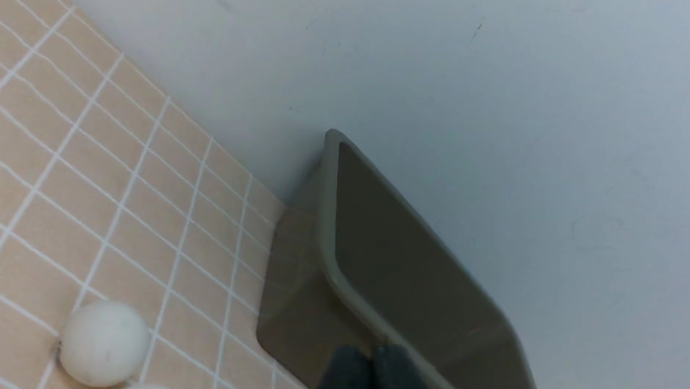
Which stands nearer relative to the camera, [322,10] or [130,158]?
[130,158]

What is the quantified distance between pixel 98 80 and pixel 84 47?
0.030m

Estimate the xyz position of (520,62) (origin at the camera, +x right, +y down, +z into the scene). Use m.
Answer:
(0.144, -0.108, 0.550)

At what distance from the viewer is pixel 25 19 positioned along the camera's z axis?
45.4cm

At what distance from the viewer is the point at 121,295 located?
0.369m

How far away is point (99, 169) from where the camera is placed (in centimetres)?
42.1

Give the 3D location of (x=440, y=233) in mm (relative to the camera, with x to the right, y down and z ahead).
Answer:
(93, 38, 644)

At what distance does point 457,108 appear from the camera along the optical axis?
1.879ft

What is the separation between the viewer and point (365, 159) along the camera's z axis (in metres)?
0.583

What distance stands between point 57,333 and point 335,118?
12.57 inches

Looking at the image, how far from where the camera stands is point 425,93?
566 millimetres

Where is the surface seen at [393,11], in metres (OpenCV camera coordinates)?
(0.038, -0.144, 0.533)

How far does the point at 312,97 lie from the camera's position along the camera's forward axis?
22.40 inches

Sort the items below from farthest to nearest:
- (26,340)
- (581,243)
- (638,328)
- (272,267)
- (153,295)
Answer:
(638,328)
(581,243)
(272,267)
(153,295)
(26,340)

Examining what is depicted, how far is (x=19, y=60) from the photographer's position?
1.379 ft

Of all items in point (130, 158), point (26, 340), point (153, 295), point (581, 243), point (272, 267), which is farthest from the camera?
point (581, 243)

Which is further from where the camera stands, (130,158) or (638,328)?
(638,328)

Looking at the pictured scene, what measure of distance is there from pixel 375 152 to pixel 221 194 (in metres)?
0.146

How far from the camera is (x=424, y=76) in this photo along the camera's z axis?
1.835ft

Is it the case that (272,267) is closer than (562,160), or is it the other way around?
(272,267)

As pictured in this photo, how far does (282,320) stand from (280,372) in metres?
0.043

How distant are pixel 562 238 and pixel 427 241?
0.446 feet

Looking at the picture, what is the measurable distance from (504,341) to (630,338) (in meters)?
0.163
